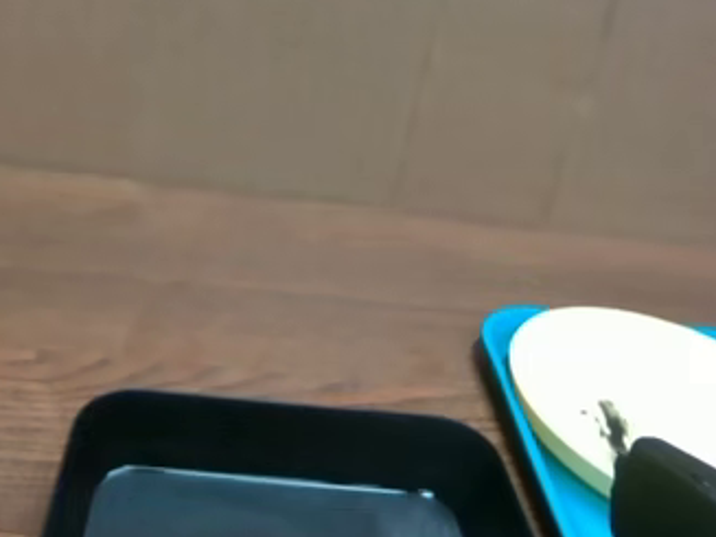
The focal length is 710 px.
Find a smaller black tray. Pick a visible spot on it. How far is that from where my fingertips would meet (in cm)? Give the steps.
Where the fingertips would meet: at (265, 471), depth ≈ 9.5 cm
Smaller black tray: at (360, 513), depth ≈ 32.1 cm
Forward = object depth - fingertip depth = 32.1 - 9.5 = 22.6 cm
Right of the fingertips ≈ 4.1 cm
Down from the fingertips ≈ 10.0 cm
Distance = √(forward² + right² + down²) = √(22.6² + 4.1² + 10.0²) = 25.1 cm
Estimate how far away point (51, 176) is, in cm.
60.0
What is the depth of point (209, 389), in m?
0.390
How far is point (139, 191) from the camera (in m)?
0.598
